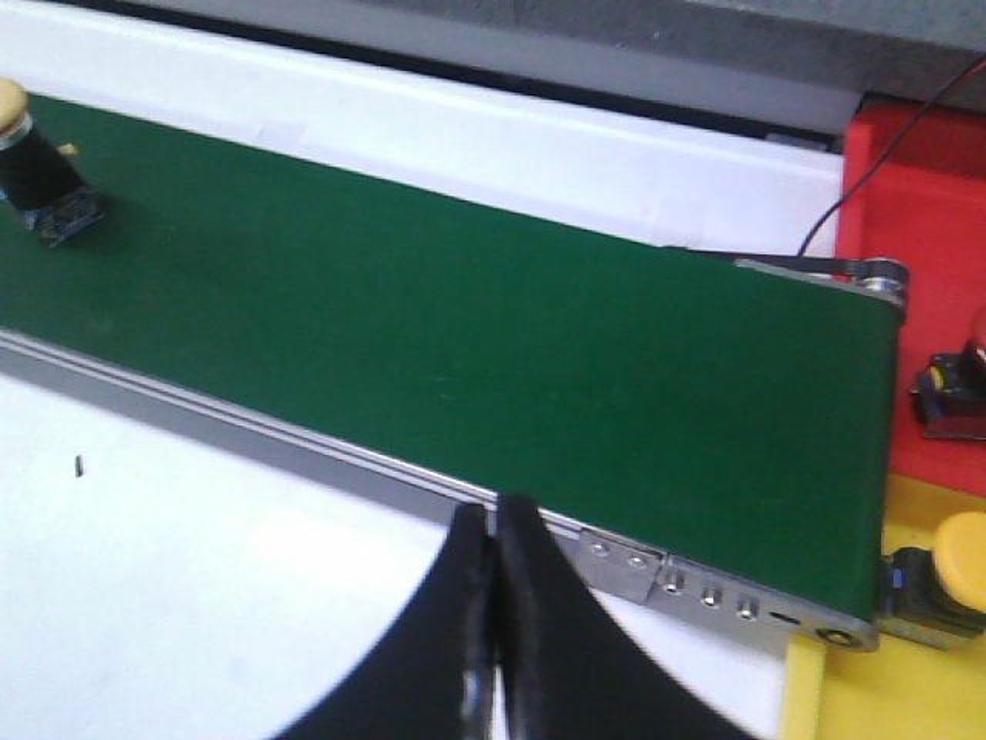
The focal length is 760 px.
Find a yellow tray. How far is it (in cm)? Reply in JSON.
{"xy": [909, 689], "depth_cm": 32.8}
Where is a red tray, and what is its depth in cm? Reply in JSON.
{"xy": [918, 215], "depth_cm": 46.7}
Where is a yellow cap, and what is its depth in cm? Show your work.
Position in the image: (960, 538)
Edges: (959, 514), (959, 602)
Apparent size = 602 - 514 = 88 px
Real size ~ 3.2 cm
Distance from the camera = focal length * real size / apparent size = 760 * 3.2 / 88 = 27.6 cm
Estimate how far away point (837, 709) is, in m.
0.33
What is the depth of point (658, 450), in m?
0.32
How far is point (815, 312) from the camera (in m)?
0.35
